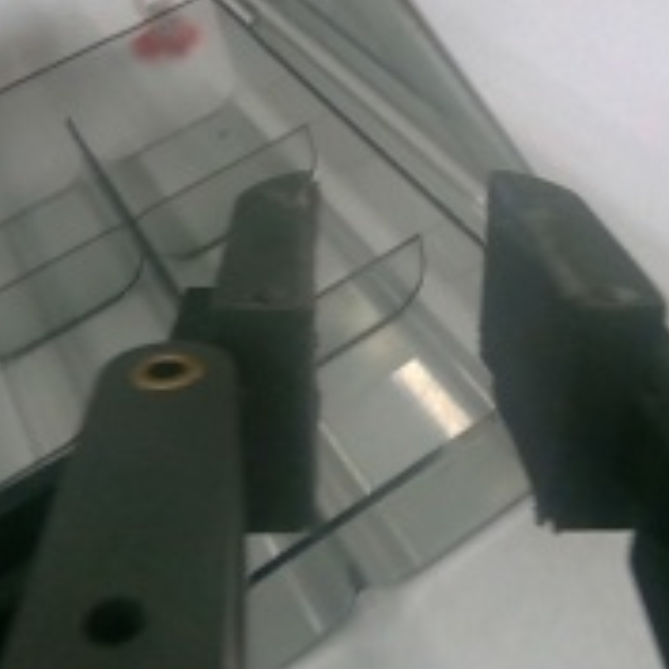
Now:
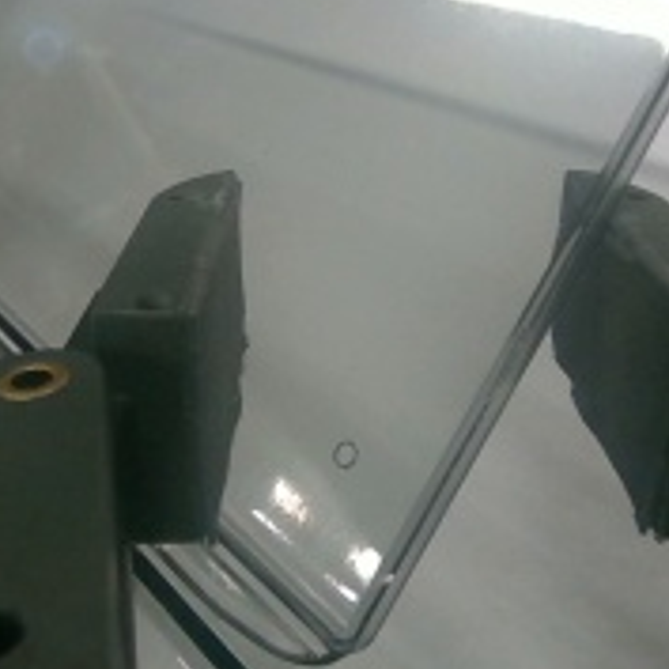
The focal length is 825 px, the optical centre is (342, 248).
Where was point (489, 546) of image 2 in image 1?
hidden
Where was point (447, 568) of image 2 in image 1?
hidden
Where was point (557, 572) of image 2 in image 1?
hidden
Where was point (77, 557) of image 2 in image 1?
on the gripper
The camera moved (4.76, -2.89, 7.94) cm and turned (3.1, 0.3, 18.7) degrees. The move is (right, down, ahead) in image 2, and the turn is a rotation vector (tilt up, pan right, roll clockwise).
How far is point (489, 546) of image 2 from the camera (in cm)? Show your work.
Match in image 1: hidden, so can't triangulate
Depth ≈ 12.5 cm
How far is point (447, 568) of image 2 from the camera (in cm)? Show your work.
Match in image 1: hidden, so can't triangulate
Depth ≈ 12.5 cm
